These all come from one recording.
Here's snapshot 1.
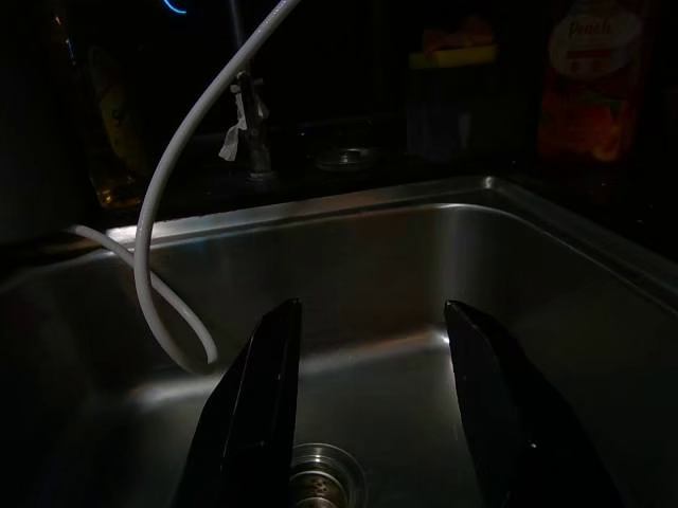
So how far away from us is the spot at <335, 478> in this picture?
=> approximately 0.41 metres
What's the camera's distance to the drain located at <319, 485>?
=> approximately 0.41 metres
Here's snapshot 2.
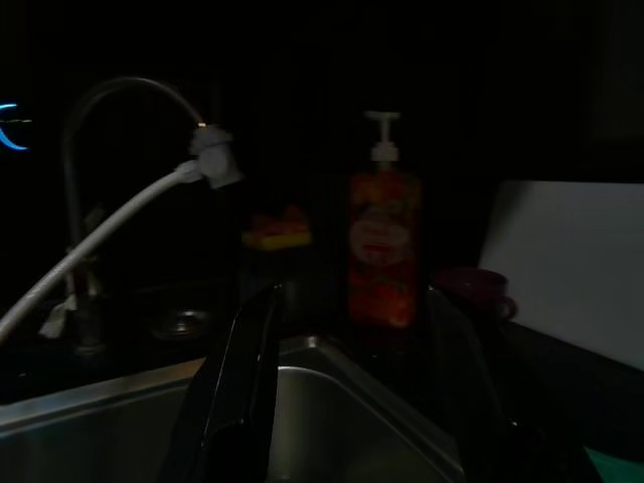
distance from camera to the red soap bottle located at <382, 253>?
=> approximately 0.51 metres
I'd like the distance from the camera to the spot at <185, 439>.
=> approximately 0.06 metres
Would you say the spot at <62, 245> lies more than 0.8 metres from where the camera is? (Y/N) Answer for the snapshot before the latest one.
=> N
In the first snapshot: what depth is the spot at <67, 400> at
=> approximately 0.43 metres
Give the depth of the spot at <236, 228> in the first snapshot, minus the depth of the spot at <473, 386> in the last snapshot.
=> 0.38 metres
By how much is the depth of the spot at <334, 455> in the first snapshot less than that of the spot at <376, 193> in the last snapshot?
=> 0.09 metres
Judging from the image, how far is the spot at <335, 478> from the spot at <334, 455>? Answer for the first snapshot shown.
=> approximately 0.02 metres
